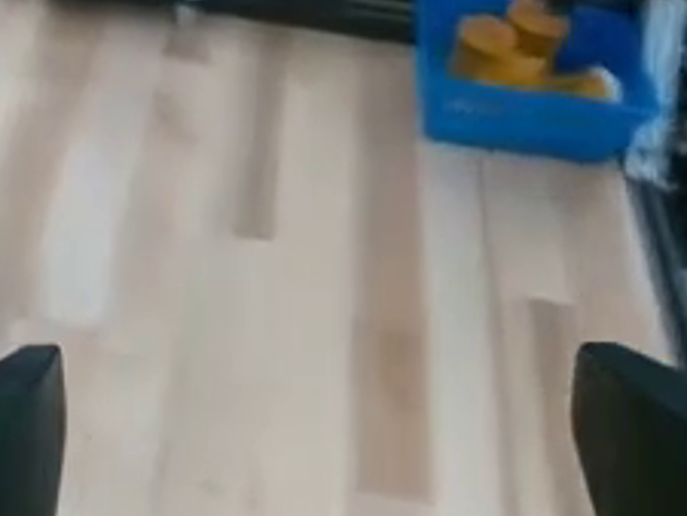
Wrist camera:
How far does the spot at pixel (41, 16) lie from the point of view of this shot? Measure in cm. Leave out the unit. 70.4
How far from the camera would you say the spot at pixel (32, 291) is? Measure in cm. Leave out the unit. 53.6
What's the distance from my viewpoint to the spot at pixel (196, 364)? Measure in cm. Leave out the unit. 52.7
